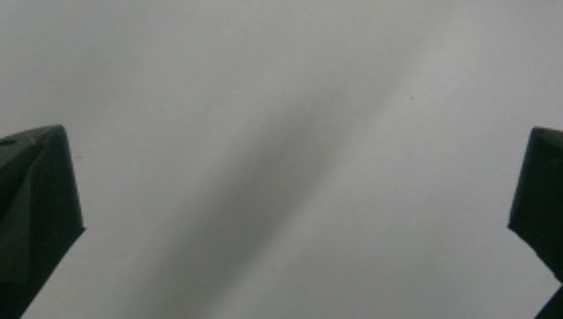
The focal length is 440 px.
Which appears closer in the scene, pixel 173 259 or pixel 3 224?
pixel 3 224

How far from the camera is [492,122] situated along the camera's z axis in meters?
0.170

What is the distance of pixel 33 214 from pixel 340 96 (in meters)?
0.113

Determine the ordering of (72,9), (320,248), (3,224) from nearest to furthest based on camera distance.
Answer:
(3,224) → (72,9) → (320,248)

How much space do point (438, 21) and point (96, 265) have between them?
153 mm

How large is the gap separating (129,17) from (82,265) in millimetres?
89

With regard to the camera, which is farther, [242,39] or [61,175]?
[242,39]

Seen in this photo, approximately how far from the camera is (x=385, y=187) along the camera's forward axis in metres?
0.168

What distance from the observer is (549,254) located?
0.273 ft

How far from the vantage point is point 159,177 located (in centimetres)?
15.7

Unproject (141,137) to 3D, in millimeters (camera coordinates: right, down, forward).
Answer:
(-49, -8, 154)

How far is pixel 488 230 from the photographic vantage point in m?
0.175

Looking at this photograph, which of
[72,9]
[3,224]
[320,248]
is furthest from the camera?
[320,248]

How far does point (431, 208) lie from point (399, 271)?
28 millimetres

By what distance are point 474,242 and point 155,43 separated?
142 millimetres

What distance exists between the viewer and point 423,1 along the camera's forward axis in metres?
0.160

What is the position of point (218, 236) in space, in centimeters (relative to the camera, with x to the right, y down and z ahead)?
(-2.3, 2.9, 16.3)

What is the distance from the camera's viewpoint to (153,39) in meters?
0.150

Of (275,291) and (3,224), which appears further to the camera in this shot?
(275,291)

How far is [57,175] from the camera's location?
0.081 metres

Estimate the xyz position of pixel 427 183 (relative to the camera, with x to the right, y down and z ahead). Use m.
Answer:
(0.056, 0.009, 0.170)

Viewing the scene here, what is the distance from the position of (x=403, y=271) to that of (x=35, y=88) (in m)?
0.150

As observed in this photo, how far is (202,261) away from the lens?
0.535 ft
